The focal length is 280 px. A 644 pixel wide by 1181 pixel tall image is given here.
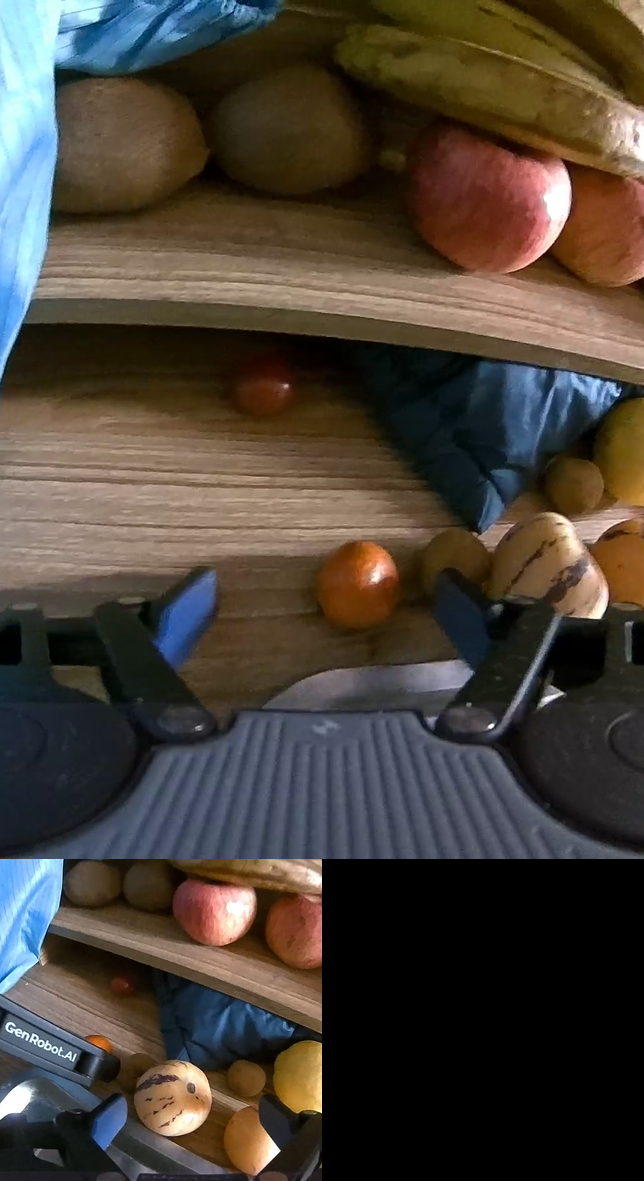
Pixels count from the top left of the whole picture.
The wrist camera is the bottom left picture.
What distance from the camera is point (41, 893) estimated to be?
22.0 cm

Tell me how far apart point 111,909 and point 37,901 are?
0.246 ft

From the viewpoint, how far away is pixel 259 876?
155 millimetres

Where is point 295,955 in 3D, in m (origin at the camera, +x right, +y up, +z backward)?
(0.098, 0.049, -0.183)

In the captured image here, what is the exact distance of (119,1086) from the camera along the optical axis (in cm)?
20.5

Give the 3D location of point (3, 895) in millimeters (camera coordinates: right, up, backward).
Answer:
(-146, 112, -204)

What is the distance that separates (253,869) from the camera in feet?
0.50

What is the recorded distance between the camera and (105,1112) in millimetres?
100

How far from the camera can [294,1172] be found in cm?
5.3

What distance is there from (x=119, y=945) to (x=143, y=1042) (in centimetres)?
8.5

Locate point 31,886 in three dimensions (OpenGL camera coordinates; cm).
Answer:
(-11.8, 11.9, -20.8)

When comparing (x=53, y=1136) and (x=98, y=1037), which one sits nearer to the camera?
(x=53, y=1136)

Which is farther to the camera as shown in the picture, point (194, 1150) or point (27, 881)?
point (27, 881)

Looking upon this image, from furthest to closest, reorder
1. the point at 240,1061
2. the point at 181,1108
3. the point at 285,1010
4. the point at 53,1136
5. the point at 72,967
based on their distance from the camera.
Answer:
the point at 72,967
the point at 240,1061
the point at 285,1010
the point at 181,1108
the point at 53,1136

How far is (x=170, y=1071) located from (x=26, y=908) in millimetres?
194

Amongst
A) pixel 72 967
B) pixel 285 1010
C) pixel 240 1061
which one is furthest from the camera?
pixel 72 967

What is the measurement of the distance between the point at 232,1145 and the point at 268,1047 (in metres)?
0.08

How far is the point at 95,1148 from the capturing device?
0.228ft

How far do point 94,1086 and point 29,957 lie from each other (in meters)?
0.17

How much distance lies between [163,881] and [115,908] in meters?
0.06

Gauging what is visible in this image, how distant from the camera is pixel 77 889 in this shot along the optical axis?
0.25 m

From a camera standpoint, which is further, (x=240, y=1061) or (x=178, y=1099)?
(x=240, y=1061)

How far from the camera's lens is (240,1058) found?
210 millimetres
